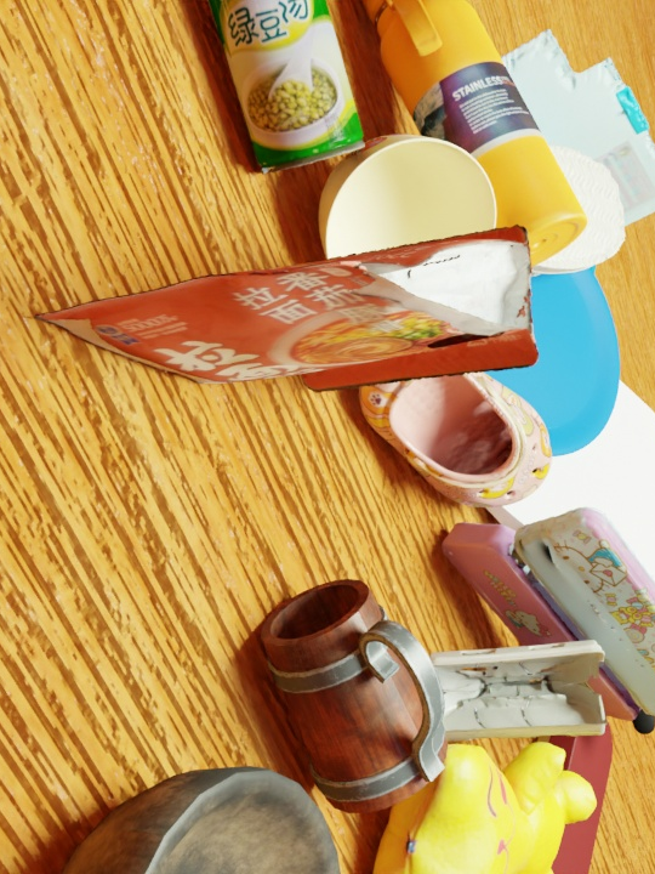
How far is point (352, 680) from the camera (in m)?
0.59
